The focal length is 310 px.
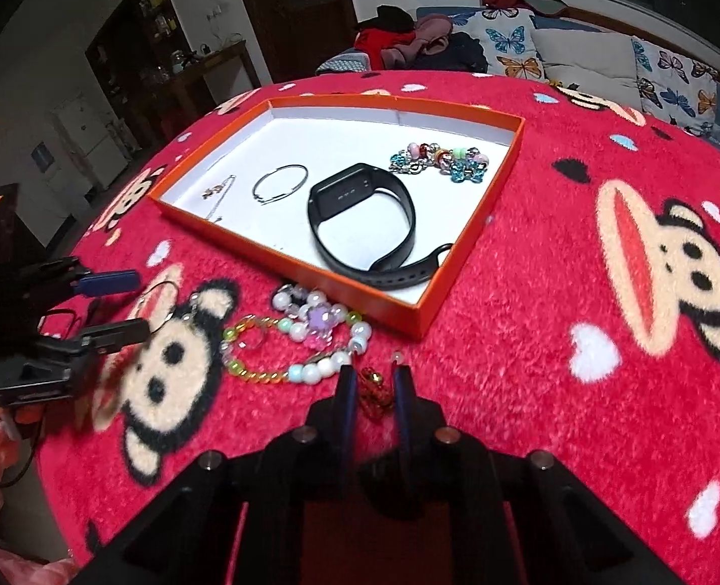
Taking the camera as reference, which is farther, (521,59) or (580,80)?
(521,59)

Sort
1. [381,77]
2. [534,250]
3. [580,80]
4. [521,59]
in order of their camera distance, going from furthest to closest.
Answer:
[521,59]
[580,80]
[381,77]
[534,250]

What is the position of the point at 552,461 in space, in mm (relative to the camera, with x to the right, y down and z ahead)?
(50, 44, 60)

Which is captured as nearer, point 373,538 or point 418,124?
point 373,538

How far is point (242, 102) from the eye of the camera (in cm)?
47.7

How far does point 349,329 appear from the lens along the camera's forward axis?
0.15 metres

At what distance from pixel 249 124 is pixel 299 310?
282 millimetres

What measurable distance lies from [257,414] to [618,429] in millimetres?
169

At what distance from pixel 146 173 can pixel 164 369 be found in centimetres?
42.3

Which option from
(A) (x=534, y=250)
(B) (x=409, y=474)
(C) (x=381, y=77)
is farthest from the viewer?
(C) (x=381, y=77)

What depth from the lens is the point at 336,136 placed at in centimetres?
26.7

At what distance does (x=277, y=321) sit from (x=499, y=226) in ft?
0.46

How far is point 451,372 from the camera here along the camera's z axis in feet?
0.43

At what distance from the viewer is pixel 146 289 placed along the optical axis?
0.697 ft

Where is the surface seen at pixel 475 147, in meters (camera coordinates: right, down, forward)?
(0.083, -0.106, 0.196)

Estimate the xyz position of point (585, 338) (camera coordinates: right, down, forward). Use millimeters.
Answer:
(109, 22, 120)

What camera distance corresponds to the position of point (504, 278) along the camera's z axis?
15.1cm

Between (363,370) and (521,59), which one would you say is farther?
(521,59)

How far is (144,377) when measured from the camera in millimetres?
163

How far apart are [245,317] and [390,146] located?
0.580 ft

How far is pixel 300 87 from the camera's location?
428 millimetres

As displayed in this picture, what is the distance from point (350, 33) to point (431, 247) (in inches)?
88.45

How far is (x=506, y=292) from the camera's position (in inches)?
5.75
